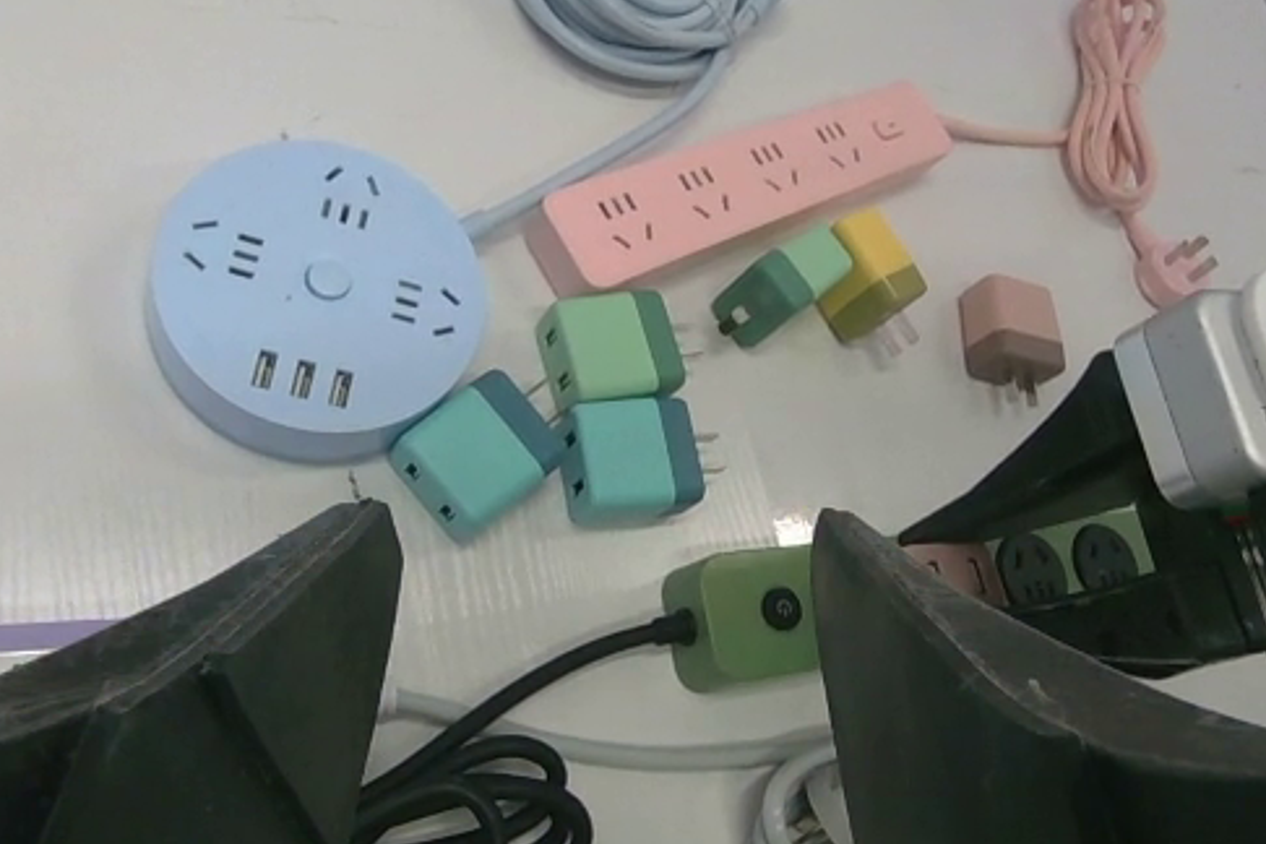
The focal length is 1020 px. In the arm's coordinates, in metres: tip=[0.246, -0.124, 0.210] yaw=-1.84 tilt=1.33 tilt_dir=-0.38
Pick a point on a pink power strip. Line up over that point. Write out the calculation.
Pink power strip: at (610, 230)
Going straight down, the gripper lands at: (350, 698)
Error right in the picture: about 0.073 m
Error up in the picture: about 0.177 m
Picture right, in the arm's axes = (cos(yaw), sin(yaw)) = (cos(-1.84), sin(-1.84)) = (-0.266, -0.964)
Picture up, in the arm's axes = (-sin(yaw), cos(yaw)) = (0.964, -0.266)
Move = error right * picture right + error up * picture up = 0.073 * (-0.266, -0.964) + 0.177 * (0.964, -0.266) = (0.151, -0.117) m
Target = tip + move = (0.246, -0.124) + (0.151, -0.117) = (0.397, -0.241) m
Distance to move = sqrt(0.151^2 + (-0.117)^2) = 0.191 m
Lined up to begin with (within 0.02 m)? 0.191 >= 0.02, so no
